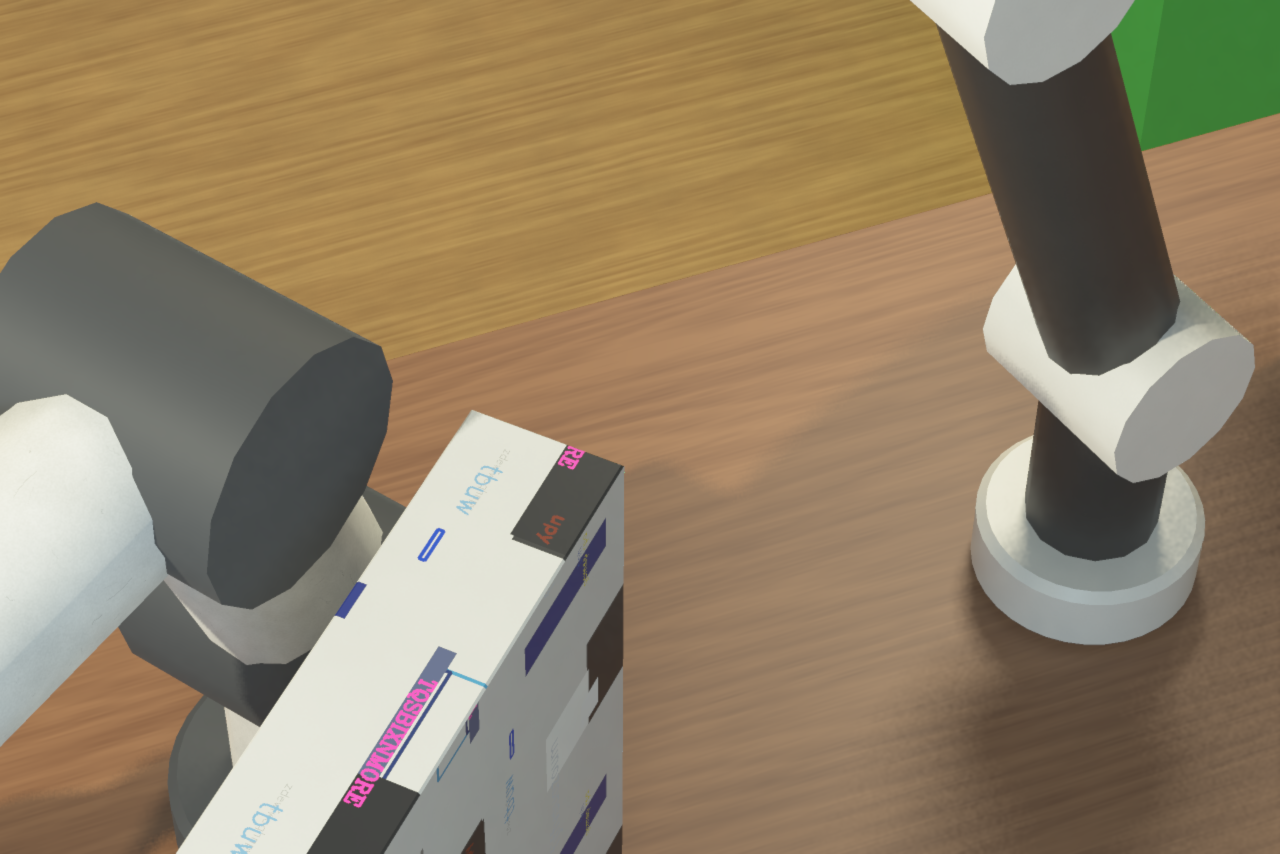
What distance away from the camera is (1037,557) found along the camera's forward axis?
1438mm

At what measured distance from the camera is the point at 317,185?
2.512 m

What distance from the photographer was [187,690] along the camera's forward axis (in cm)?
143.4

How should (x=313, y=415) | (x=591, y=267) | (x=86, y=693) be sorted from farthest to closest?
(x=591, y=267), (x=86, y=693), (x=313, y=415)

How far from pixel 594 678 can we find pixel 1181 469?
390 millimetres

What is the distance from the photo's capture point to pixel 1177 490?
4.796 feet

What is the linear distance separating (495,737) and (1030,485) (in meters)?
0.408

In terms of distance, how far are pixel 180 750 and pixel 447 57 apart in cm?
129.3

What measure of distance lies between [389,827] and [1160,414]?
43.7 centimetres

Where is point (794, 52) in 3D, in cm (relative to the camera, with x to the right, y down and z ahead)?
(11.6, -28.1, 260.5)

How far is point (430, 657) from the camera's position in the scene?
1.073m

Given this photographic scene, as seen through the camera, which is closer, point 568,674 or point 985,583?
point 568,674

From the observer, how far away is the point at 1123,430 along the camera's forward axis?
1337 mm

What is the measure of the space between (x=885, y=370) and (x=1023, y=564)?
5.89 inches

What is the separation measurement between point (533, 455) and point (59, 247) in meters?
0.166

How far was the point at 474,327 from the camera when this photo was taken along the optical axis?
2.424 meters

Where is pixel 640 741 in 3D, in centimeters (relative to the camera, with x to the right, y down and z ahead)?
(0.0, 12.9, 141.9)

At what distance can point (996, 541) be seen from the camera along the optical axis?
144.4cm

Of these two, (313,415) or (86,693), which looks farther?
(86,693)

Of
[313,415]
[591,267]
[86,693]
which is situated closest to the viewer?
[313,415]

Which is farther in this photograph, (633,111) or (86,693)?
(633,111)

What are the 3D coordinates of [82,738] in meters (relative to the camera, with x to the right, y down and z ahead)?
(-0.228, 0.127, 1.418)

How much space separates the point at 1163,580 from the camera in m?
1.433
